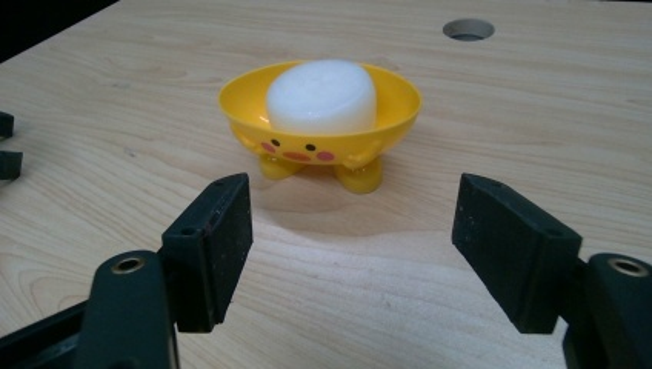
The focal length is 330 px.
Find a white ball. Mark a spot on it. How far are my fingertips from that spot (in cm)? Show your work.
Where the fingertips would meet: at (351, 210), depth ≈ 11.2 cm
White ball: at (322, 94), depth ≈ 18.4 cm
Forward = object depth - fingertip depth = 18.4 - 11.2 = 7.2 cm
Right of the fingertips ≈ -1.0 cm
Down from the fingertips ≈ -5.8 cm
Distance = √(forward² + right² + down²) = √(7.2² + (-1.0)² + (-5.8)²) = 9.3 cm
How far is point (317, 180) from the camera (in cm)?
22.9
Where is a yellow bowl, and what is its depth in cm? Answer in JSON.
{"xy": [288, 149], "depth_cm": 18.7}
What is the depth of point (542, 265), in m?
0.071
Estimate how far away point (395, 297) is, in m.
0.170
